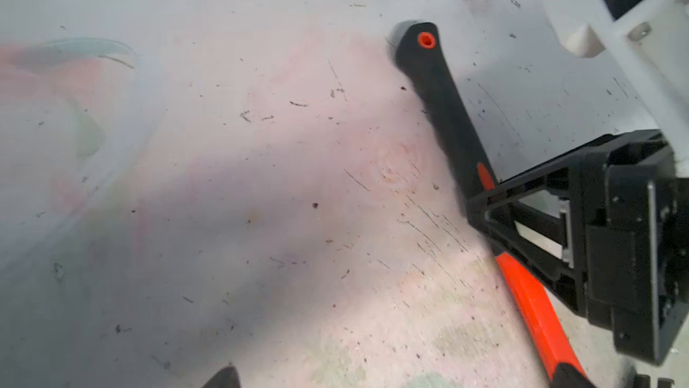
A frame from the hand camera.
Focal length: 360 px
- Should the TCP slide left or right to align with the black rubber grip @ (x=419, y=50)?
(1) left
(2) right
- (2)
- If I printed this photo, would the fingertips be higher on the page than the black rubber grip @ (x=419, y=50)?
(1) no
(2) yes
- (1)
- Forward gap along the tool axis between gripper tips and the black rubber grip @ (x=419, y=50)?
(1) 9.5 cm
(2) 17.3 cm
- (2)
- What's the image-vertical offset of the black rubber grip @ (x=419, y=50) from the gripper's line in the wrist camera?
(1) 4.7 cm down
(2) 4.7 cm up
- (2)
